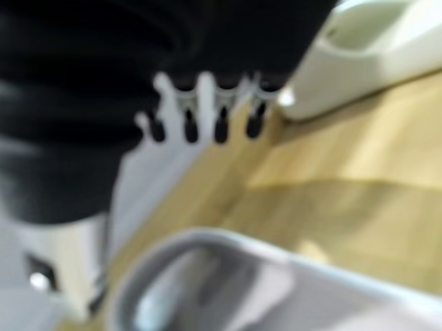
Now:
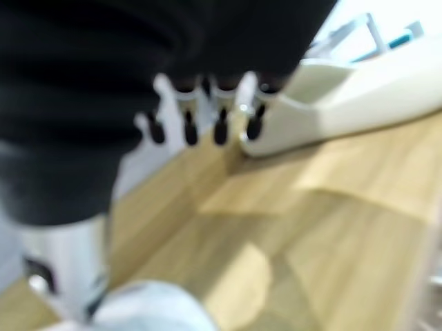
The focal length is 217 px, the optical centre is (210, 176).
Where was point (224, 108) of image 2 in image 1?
on the gripper
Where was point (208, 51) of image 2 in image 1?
on the gripper
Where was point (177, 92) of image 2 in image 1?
on the gripper
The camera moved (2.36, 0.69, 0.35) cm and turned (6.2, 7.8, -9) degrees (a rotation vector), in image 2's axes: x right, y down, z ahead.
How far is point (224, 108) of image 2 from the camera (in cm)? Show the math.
In image 1: it moves with the camera, so can't triangulate
Depth ≈ 13.8 cm
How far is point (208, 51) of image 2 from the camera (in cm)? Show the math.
In image 1: it moves with the camera, so can't triangulate
Depth ≈ 7.3 cm
